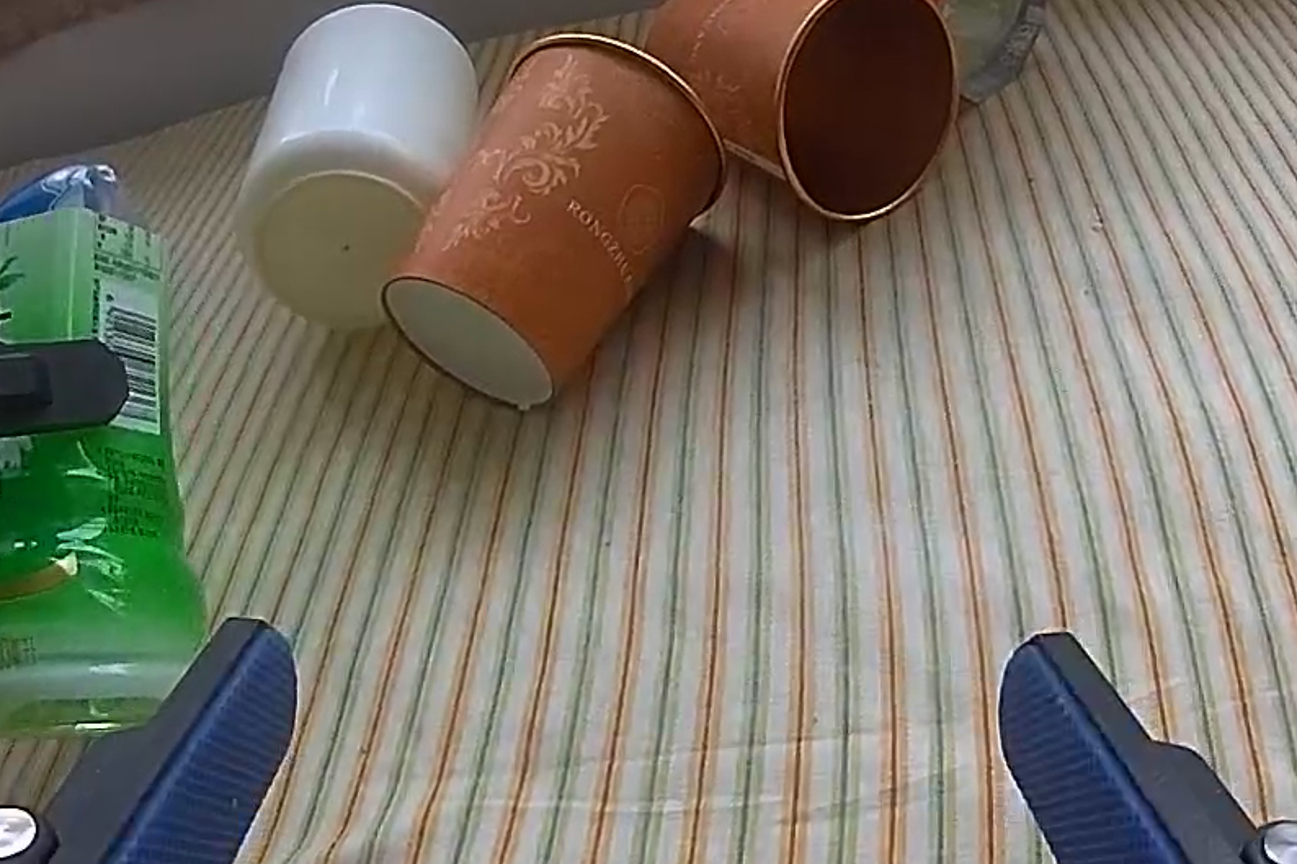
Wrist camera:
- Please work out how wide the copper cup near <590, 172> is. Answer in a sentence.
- The copper cup near <590, 172> is approximately 5.7 centimeters in width.
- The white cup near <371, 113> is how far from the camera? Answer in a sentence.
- From where the picture was taken, the white cup near <371, 113> is about 28.3 centimeters away.
